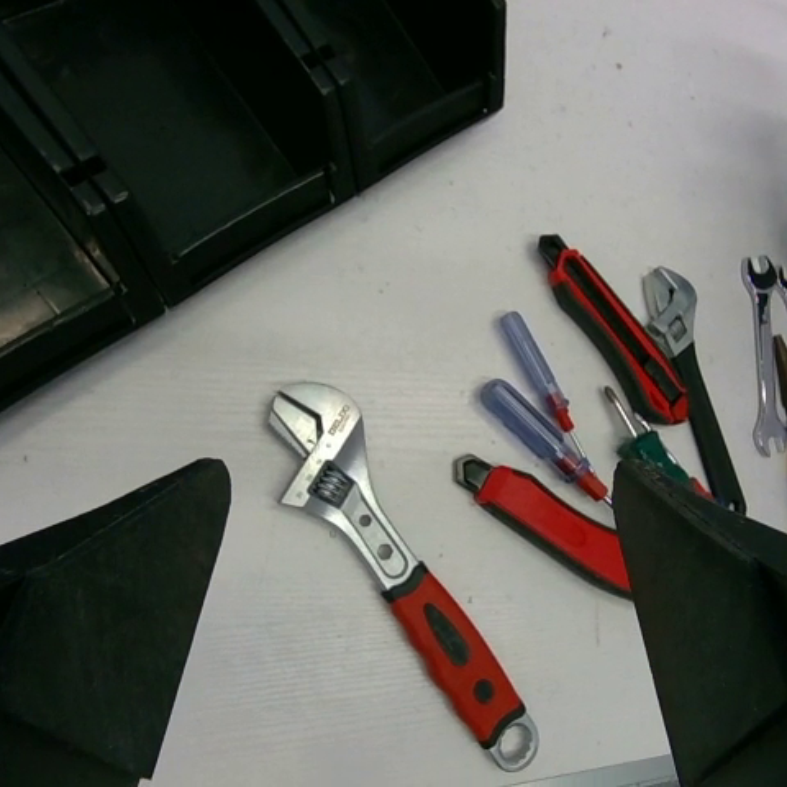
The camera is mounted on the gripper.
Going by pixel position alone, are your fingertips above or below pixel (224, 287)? below
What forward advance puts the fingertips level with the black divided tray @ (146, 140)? 24.2 cm
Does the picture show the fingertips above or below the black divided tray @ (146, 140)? below
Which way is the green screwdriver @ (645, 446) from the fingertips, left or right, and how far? 13.6 cm right
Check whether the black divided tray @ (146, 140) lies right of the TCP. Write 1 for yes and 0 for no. 0
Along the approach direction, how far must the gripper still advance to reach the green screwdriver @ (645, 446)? 15.7 cm
